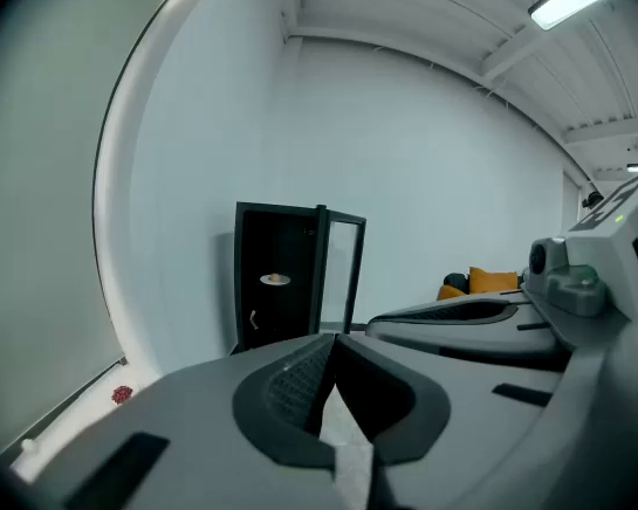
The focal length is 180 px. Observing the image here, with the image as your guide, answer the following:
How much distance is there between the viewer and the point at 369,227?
1.430 metres

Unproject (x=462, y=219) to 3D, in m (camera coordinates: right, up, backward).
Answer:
(1.400, 0.348, -1.389)

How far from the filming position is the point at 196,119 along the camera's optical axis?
546 mm

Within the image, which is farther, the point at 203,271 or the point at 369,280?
the point at 369,280

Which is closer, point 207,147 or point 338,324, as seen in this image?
point 207,147

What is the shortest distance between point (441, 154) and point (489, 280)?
52.78 inches

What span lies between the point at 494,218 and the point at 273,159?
7.505 ft

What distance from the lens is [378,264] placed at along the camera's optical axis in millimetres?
1496

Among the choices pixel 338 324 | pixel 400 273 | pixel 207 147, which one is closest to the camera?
pixel 207 147

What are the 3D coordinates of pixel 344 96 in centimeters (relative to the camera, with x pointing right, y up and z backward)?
(19.6, 137.3, -120.2)

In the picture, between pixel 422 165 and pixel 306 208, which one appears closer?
pixel 306 208

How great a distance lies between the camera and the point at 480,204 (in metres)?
1.347

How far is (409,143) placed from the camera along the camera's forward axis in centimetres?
127.1

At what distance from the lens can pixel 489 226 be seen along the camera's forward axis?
4.549ft

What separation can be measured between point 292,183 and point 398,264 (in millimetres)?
1159

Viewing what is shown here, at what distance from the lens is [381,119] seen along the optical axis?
4.058 feet

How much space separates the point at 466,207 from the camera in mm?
1364

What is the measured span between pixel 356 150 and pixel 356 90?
59.6 cm

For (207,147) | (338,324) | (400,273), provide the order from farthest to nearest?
(400,273) > (338,324) > (207,147)

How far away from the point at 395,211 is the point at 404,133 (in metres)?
0.712

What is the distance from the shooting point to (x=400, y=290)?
154.5 centimetres

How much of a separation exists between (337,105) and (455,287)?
2007 millimetres

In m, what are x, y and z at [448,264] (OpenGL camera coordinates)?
(1.281, -0.106, -1.486)
